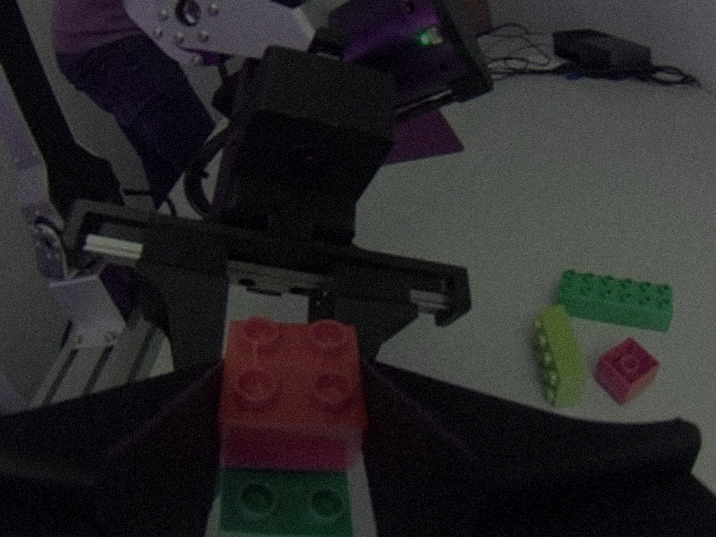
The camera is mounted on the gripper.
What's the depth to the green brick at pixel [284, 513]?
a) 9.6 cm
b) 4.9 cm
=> a
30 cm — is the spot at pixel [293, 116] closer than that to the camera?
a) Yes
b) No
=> a
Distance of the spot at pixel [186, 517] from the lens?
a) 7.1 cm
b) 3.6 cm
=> a
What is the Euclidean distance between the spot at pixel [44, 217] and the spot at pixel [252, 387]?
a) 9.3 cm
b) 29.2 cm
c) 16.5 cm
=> b
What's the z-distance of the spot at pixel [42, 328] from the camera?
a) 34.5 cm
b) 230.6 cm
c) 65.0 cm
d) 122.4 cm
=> d
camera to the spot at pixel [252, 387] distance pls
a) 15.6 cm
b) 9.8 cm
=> b
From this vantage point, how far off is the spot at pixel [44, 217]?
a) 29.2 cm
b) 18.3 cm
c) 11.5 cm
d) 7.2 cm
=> a
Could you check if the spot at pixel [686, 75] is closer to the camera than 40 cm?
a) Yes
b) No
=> b
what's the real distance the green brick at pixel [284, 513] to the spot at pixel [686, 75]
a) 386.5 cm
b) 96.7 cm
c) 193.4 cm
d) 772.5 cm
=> b
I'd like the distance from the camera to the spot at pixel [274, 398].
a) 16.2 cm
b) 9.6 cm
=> b
